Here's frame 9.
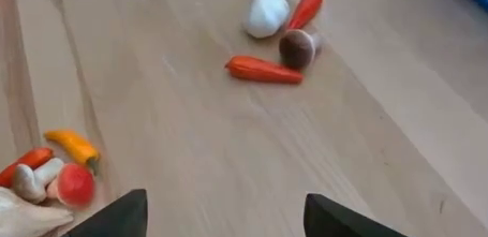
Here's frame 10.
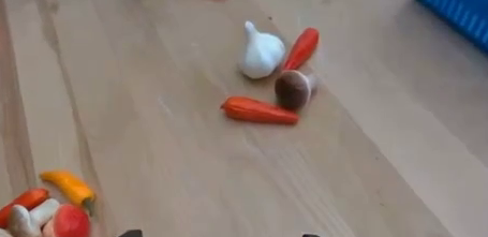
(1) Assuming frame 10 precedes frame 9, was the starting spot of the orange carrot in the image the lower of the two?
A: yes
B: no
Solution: A
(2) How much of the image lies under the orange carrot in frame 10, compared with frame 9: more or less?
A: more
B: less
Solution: B
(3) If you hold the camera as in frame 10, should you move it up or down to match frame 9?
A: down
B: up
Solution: A
